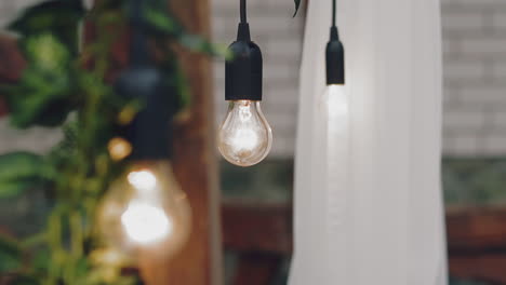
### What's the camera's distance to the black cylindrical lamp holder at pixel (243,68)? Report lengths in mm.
Around 886 millimetres.

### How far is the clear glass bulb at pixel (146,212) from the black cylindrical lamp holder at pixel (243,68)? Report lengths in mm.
It comes to 305 millimetres.

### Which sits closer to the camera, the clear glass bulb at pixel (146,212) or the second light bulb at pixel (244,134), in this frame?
Should be the clear glass bulb.

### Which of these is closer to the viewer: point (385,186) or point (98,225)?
Point (98,225), I think.

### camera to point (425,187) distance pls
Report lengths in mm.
Estimated at 1191 millimetres.

